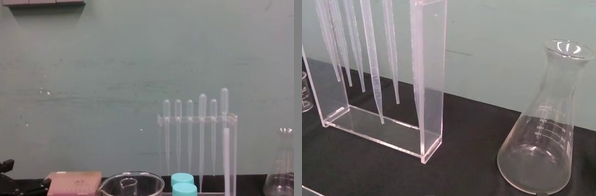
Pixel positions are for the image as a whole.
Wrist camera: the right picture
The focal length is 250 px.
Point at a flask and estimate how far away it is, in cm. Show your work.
Pixel: (541, 143)
Endpoints: (529, 193), (557, 39)
Apparent size = √((557 - 529)² + (193 - 39)²) = 157 px
Real size ≈ 15.7 cm
Distance from the camera = focal length × real size / apparent size = 250 × 15.7 / 157 = 25.0 cm
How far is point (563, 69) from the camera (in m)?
0.209
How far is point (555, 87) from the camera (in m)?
0.222
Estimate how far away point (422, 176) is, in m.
0.274
